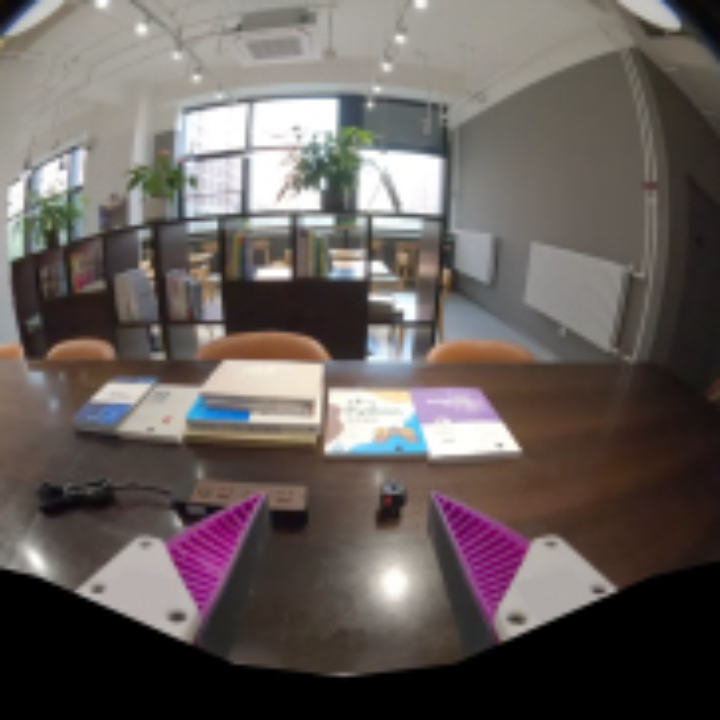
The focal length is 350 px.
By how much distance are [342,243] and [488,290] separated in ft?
7.815

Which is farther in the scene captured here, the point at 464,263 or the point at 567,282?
the point at 464,263

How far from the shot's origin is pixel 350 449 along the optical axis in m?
0.624

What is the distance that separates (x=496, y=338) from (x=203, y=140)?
230.84 inches

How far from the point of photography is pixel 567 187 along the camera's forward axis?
103.28 inches

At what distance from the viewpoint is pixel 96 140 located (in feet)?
12.751

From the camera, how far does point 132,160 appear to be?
4275 mm

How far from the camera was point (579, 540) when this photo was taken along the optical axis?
1.349ft

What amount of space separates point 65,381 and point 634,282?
3.351m

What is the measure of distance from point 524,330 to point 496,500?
3804 mm

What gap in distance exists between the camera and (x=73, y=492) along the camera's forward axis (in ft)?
1.312

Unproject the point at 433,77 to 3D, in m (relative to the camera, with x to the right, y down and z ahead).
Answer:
(1.233, -4.511, 4.005)

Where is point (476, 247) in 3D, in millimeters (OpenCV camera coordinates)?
(1766, -1692, 4820)

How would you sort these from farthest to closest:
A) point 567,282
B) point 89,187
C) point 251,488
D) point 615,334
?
point 89,187 > point 567,282 > point 615,334 > point 251,488

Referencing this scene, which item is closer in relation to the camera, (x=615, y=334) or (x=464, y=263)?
(x=615, y=334)

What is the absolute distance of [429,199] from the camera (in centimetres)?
570.6

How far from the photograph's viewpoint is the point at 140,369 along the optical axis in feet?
2.959

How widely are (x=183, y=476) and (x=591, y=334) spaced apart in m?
3.067

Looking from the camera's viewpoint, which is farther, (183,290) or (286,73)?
(286,73)

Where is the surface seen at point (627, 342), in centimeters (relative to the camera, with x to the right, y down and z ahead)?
(212.4, -14.5, 211.8)

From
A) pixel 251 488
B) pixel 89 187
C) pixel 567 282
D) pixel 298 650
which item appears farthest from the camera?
pixel 89 187

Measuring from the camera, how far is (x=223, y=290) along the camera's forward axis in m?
1.706

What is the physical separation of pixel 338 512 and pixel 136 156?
6.688 m
